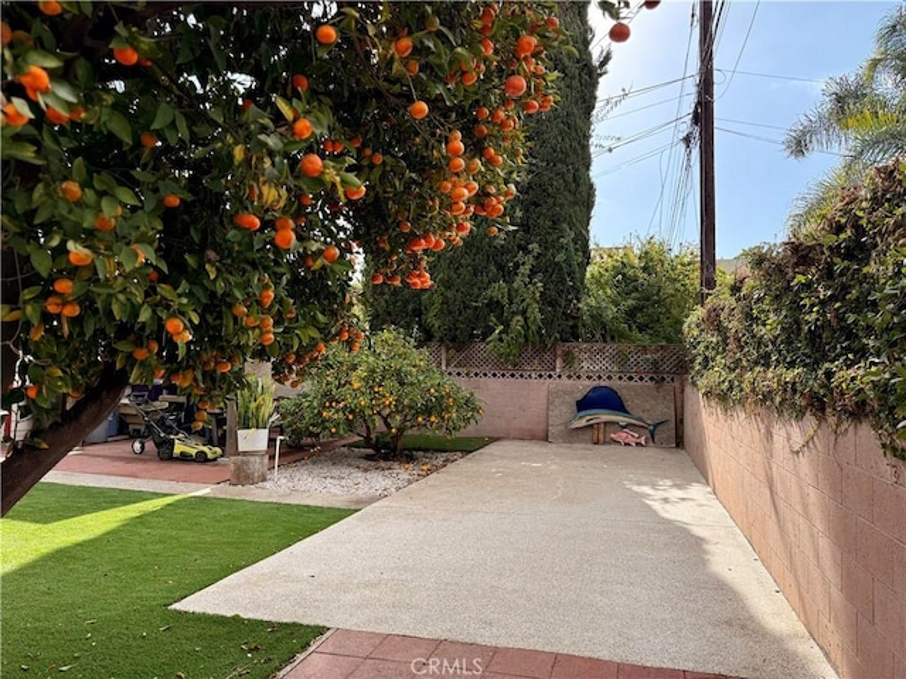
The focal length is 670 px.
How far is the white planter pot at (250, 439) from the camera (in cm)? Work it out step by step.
Opposite edges: (236, 440), (268, 440)
Actual size ≈ 34.5 cm
Size in pixels = 268 - 236 = 32 px
Depth = focal length × actual size / size in pixels = 670 × 34.5 / 32 = 722.3 cm
